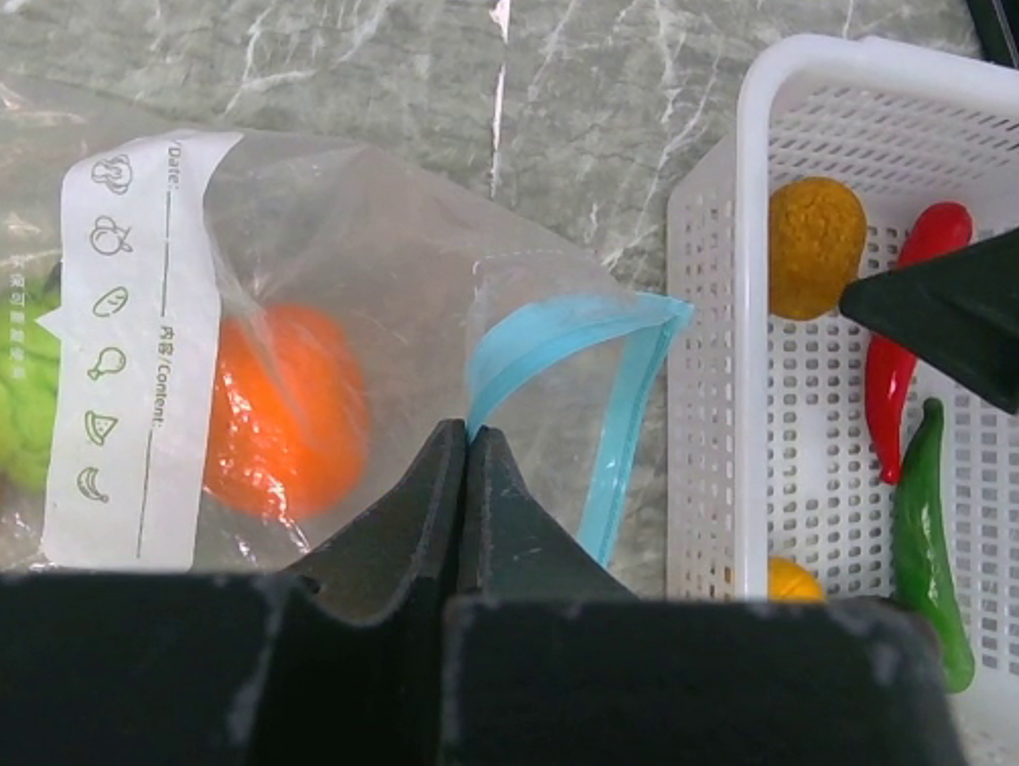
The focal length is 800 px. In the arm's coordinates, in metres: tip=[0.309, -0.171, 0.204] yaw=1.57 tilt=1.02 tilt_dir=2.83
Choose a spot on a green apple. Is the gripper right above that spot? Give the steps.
Green apple: pixel (3, 358)
Spot straight below the gripper: (283, 419)
Offset right in the image: about -0.092 m
Offset up in the image: about 0.018 m
Image right, in the arm's axes = (cos(yaw), sin(yaw)) = (cos(1.57), sin(1.57)) = (0.001, 1.000)
Image up, in the arm's axes = (-sin(yaw), cos(yaw)) = (-1.000, 0.001)
Move = offset right * image right + offset up * image up = -0.092 * (0.001, 1.000) + 0.018 * (-1.000, 0.001) = (-0.018, -0.092) m
Target = tip + move = (0.309, -0.171) + (-0.018, -0.092) = (0.291, -0.263) m
Distance to move = sqrt((-0.018)^2 + (-0.092)^2) = 0.094 m
Lined up (within 0.02 m)? 0.094 >= 0.02, so no
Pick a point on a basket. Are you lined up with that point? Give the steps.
Basket: pixel (845, 124)
Spot straight below the gripper: (283, 419)
Offset right in the image: about 0.227 m
Offset up in the image: about 0.133 m
Image right, in the arm's axes = (cos(yaw), sin(yaw)) = (cos(1.57), sin(1.57)) = (0.001, 1.000)
Image up, in the arm's axes = (-sin(yaw), cos(yaw)) = (-1.000, 0.001)
Move = offset right * image right + offset up * image up = 0.227 * (0.001, 1.000) + 0.133 * (-1.000, 0.001) = (-0.133, 0.227) m
Target = tip + move = (0.309, -0.171) + (-0.133, 0.227) = (0.176, 0.056) m
Distance to move = sqrt((-0.133)^2 + 0.227^2) = 0.263 m
Lined up (within 0.02 m)? 0.263 >= 0.02, so no
